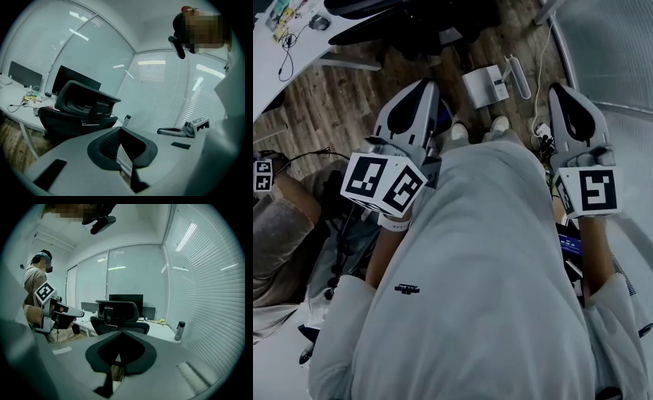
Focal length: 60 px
> Need the farther of the spot at column 87, row 261 and the office chair near column 119, row 315 from the camera.
the spot at column 87, row 261
> How far back from the lens is the spot at column 163, row 271 (centimetres)?
about 88.4 centimetres
> is the spot at column 110, row 309 more distant from the lens than the spot at column 153, row 314
True or false?
false
> Is the spot at column 81, row 280 further back in the scene than the spot at column 144, row 271? True or false?
true
> From the camera, how far is the spot at column 90, row 275 (centimetres)?
about 139.9 centimetres
